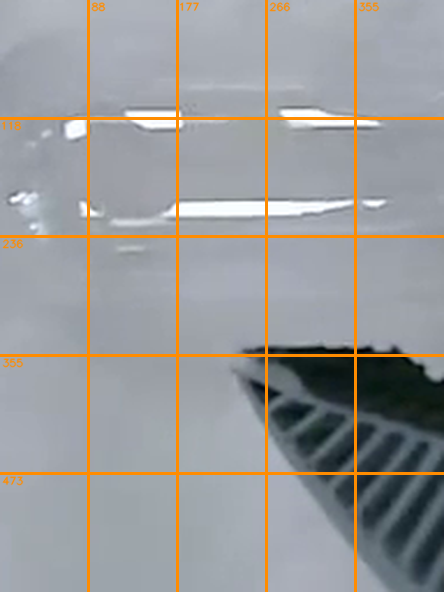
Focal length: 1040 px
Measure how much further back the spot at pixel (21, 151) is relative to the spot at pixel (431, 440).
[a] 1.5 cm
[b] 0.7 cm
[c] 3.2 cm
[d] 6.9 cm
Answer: d
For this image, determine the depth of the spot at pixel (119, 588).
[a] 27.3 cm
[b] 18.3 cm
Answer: b
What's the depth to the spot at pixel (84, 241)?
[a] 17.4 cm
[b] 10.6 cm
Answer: a
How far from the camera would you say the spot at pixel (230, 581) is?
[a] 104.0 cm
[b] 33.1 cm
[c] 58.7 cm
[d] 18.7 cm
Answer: d
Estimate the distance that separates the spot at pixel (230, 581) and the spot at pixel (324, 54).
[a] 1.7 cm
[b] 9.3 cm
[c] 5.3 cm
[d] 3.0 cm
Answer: b
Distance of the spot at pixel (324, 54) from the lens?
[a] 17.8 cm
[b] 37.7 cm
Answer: a
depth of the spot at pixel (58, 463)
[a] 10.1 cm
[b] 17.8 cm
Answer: b
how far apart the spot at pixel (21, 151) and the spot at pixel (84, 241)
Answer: 1.8 cm.
